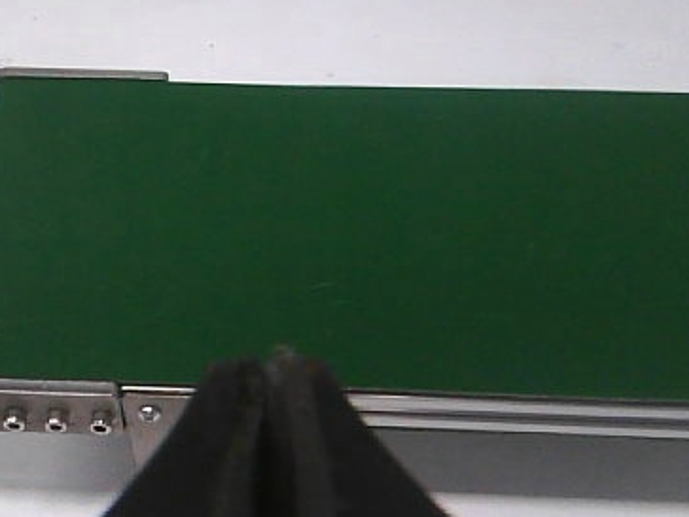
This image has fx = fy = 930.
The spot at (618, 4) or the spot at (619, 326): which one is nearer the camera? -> spot at (619, 326)
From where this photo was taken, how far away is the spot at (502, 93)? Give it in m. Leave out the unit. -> 0.403
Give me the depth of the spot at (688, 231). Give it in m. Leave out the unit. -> 0.362
